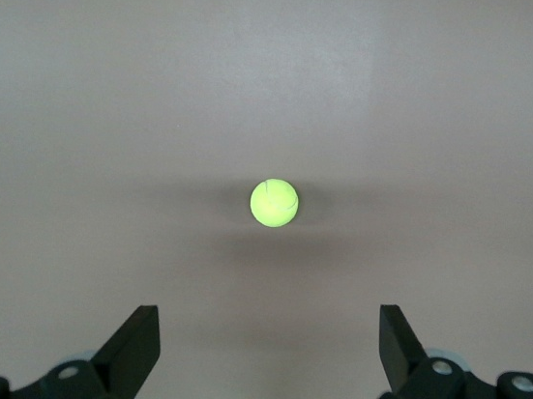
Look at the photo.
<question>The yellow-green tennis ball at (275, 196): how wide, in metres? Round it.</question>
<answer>0.06 m</answer>
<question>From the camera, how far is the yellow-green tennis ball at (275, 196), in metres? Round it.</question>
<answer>0.46 m</answer>
